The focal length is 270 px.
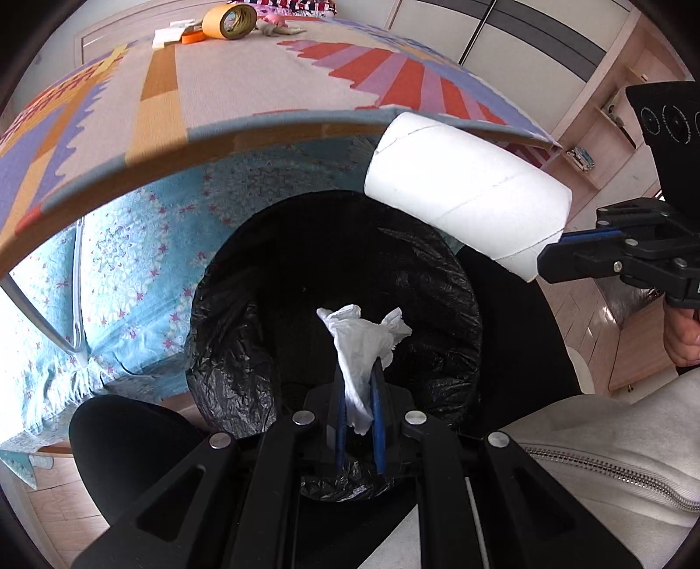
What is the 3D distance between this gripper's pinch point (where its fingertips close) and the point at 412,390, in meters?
0.144

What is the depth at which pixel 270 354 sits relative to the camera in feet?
0.494

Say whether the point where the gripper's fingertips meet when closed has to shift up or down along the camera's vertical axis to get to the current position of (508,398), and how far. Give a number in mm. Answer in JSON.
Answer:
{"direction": "down", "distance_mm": 69}

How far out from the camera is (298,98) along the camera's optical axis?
0.104 m

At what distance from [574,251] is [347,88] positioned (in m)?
0.151

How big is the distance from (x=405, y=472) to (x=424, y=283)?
22.3 centimetres

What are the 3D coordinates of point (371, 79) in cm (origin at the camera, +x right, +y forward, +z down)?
(1.0, 14.6, -15.9)

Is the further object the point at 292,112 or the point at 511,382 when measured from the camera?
the point at 511,382

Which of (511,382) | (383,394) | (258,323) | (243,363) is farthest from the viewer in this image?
(511,382)

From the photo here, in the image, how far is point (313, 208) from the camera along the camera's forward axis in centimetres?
21.9

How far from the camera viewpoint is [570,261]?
0.087 meters

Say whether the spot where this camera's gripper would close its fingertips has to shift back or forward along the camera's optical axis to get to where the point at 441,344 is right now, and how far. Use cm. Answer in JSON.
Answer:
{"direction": "forward", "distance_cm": 11.1}

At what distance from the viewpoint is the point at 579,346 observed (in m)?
1.162

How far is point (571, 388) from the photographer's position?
0.243 meters

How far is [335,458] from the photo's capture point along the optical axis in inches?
2.67

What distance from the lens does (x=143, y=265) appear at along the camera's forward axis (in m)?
0.291

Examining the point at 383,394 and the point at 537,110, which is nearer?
the point at 383,394

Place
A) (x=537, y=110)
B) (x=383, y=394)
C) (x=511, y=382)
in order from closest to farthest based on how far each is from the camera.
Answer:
(x=383, y=394), (x=511, y=382), (x=537, y=110)

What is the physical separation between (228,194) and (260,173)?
7.3cm

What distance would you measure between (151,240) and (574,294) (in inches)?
80.09

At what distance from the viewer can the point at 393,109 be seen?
117 mm

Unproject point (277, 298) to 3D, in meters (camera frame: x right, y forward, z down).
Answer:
(-0.083, 0.269, 0.000)

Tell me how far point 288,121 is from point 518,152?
1.414 feet

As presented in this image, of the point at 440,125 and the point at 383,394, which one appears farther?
the point at 440,125

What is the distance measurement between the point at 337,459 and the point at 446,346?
7.43 inches

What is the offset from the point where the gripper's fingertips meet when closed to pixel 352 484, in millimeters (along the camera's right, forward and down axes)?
(-3, 13, 85)

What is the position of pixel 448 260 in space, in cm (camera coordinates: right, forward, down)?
(8.7, 24.5, -3.7)
